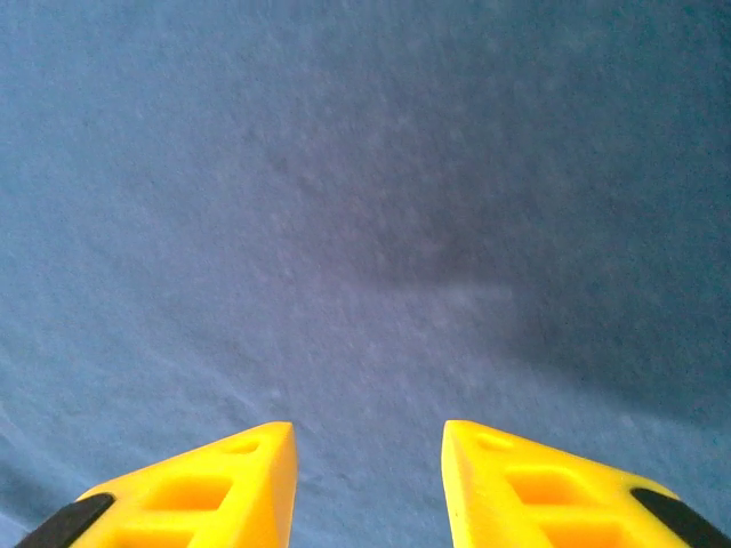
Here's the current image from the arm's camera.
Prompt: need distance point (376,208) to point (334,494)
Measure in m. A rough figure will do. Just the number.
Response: 0.10

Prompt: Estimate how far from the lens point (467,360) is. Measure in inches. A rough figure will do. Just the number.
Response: 4

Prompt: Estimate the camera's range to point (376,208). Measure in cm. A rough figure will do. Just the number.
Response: 11

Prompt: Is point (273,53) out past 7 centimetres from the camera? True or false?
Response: true

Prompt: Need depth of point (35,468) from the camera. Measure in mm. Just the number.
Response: 282

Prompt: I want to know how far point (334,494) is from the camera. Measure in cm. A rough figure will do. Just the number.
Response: 15

